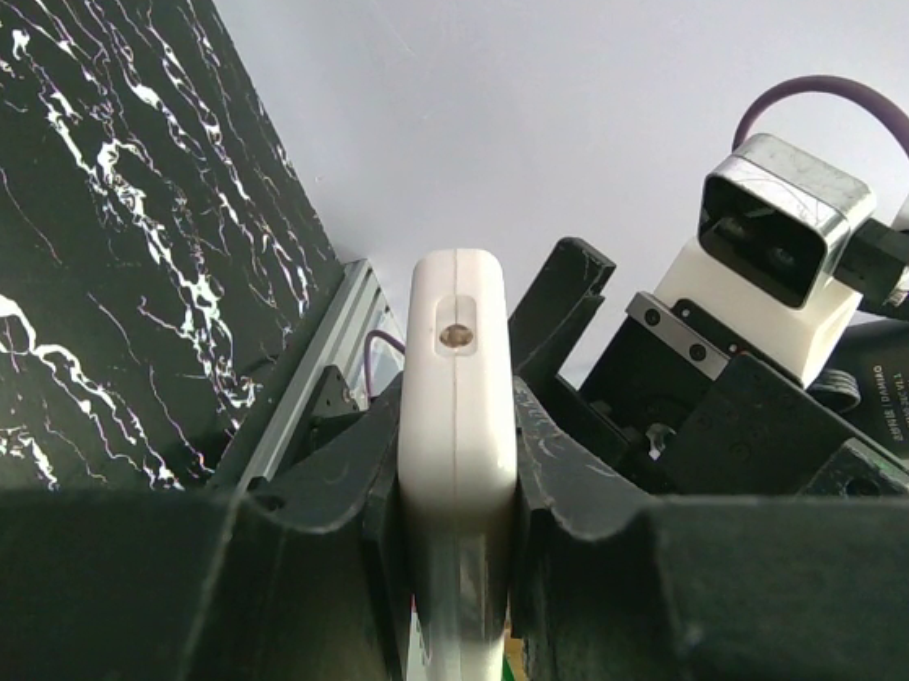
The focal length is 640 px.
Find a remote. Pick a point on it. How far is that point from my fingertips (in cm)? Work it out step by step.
Where the fingertips would meet: pixel (459, 389), depth: about 14.9 cm
Remote: pixel (456, 399), depth: about 9.2 cm
Ahead = object depth - fingertip depth = 9.2 - 14.9 = -5.7 cm
Right of the fingertips: about 0.0 cm
Down from the fingertips: about -0.6 cm
Straight-line distance = sqrt(ahead^2 + right^2 + down^2) = sqrt((-5.7)^2 + 0.0^2 + (-0.6)^2) = 5.7 cm
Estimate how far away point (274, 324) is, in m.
0.566
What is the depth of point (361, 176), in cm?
75.6
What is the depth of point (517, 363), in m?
0.221
